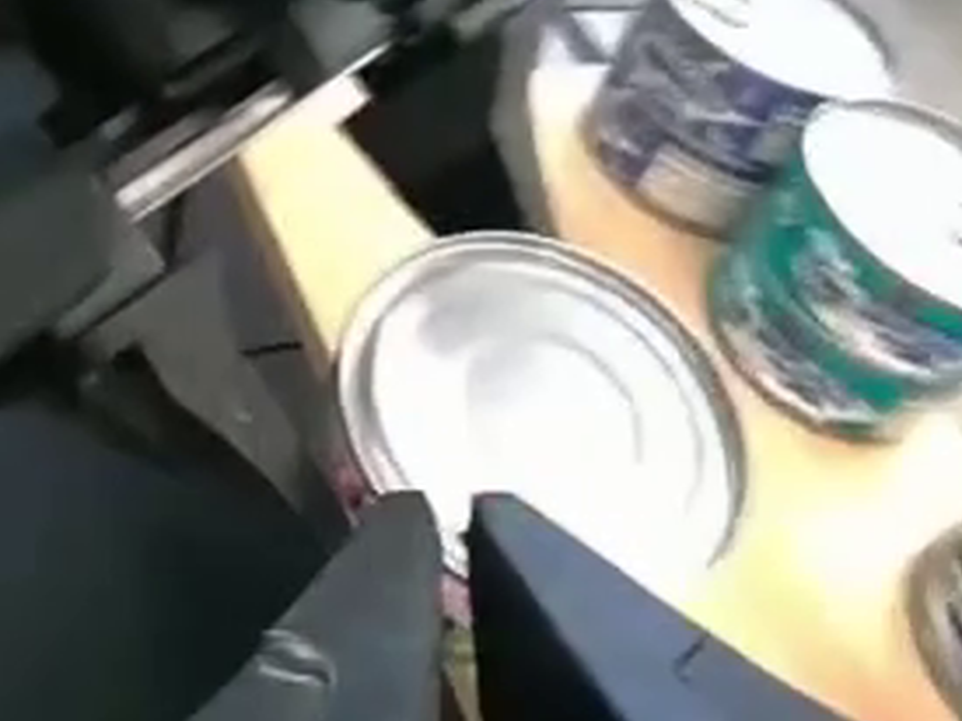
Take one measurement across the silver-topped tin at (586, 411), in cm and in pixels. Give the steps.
Actual size ≈ 8.0 cm
Edge pixels: (338, 385), (735, 428)
Size in pixels = sqrt((735 - 338)^2 + (428 - 385)^2) = 399 px
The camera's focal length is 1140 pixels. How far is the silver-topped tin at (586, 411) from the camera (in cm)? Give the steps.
Distance = focal length * actual size / size in pixels = 1140 * 8.0 / 399 = 22.9 cm
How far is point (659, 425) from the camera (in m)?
0.225
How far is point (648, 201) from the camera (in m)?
0.388
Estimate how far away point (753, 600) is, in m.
0.300
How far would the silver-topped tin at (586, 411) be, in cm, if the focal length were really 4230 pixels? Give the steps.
Distance = focal length * actual size / size in pixels = 4230 * 8.0 / 399 = 84.8 cm
